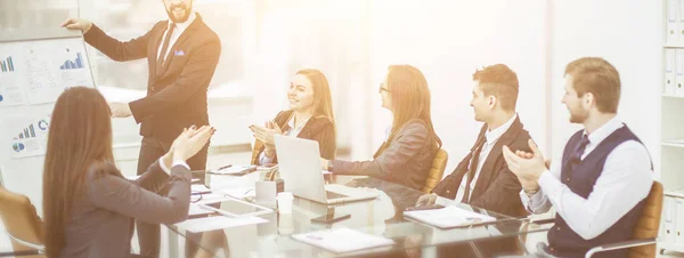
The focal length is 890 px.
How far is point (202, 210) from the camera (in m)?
3.41
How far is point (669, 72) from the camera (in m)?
4.95
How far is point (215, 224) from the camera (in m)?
3.19
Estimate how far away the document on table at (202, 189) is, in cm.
399.8
